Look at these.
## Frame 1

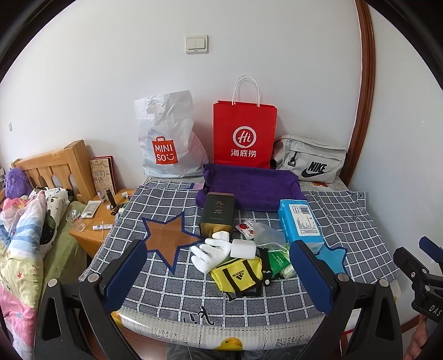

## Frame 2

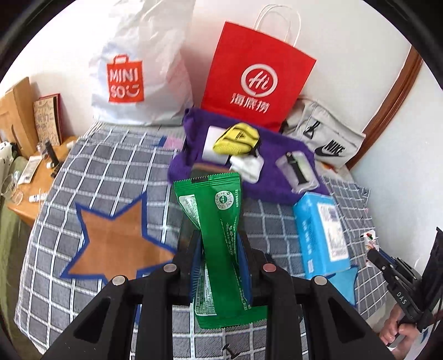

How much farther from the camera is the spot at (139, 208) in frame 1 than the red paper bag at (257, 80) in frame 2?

17.9 cm.

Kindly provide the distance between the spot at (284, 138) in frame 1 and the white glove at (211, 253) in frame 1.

Approx. 51.4 cm.

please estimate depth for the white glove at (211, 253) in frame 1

Approx. 35.7 cm.

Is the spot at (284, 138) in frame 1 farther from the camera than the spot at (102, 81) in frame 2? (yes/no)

Yes.

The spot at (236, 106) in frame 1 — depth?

Approx. 52.8 cm.

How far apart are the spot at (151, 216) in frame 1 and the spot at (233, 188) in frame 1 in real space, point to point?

Approx. 28.6 cm.

